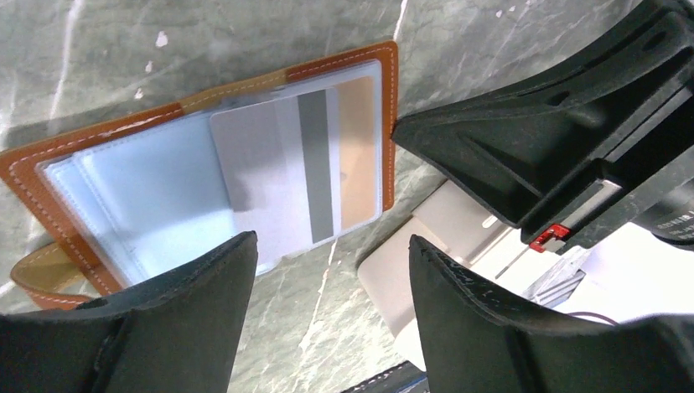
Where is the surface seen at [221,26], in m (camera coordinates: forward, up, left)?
(0.129, 0.061, 0.045)

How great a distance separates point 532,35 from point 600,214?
0.134m

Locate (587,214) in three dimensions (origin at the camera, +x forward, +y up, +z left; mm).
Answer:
(153, -8, -102)

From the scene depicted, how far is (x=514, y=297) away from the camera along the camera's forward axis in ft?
0.278

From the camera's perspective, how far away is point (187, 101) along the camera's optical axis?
13.6 cm

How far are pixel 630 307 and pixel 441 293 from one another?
2.607 ft

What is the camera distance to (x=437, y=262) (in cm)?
10.8

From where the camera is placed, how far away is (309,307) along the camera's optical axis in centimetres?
25.7

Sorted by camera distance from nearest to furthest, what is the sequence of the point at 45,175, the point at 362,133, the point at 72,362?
the point at 72,362
the point at 45,175
the point at 362,133

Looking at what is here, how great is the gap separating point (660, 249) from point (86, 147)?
82.6 cm

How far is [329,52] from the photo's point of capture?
158 millimetres

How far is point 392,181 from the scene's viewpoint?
22.3 centimetres

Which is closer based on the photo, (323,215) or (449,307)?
(449,307)

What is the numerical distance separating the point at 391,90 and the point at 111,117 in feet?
0.403

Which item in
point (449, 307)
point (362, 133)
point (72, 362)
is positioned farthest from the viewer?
point (362, 133)

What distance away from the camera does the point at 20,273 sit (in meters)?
0.129

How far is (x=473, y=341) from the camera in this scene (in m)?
0.073

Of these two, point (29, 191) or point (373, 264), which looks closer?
point (29, 191)

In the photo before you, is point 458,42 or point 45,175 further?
point 458,42

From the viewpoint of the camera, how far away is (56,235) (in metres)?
0.134

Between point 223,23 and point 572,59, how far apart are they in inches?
5.85

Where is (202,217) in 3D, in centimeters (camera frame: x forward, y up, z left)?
(15.6, -0.9, 6.3)

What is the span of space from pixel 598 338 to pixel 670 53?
0.124 metres
